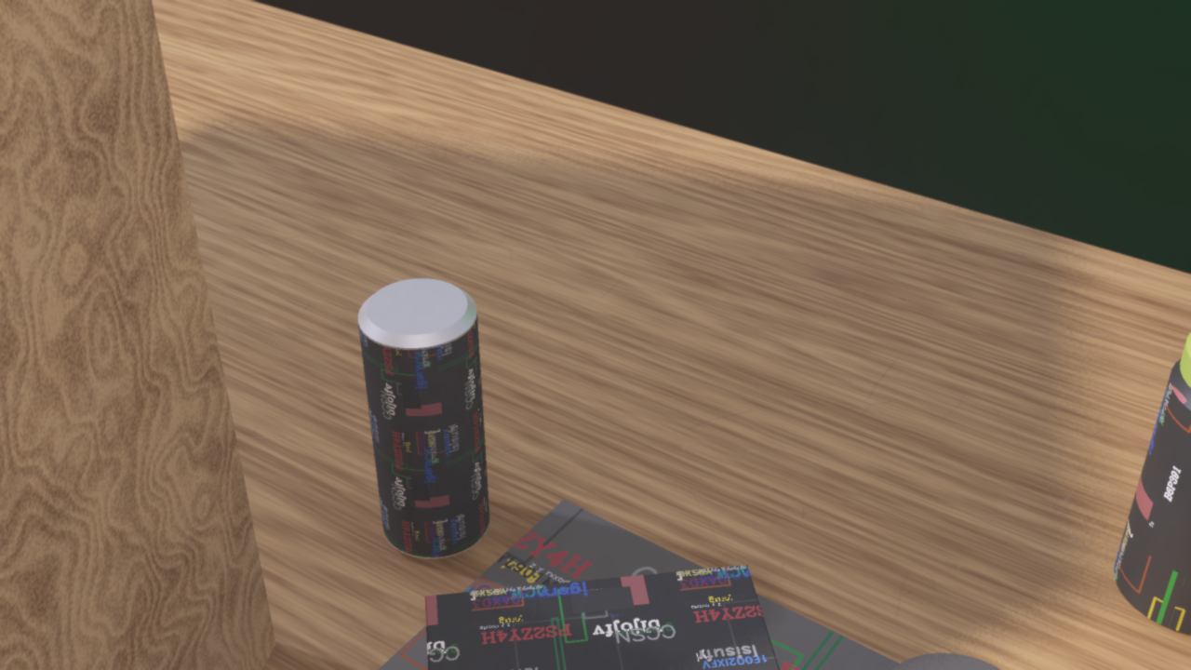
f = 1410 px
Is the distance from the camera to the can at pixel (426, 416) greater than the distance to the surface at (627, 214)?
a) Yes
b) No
b)
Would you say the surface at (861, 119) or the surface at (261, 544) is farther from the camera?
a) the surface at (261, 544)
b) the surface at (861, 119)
b)
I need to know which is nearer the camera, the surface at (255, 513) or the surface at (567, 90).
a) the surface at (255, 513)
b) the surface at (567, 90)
a)
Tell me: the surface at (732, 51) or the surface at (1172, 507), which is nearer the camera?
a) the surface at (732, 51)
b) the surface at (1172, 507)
b)
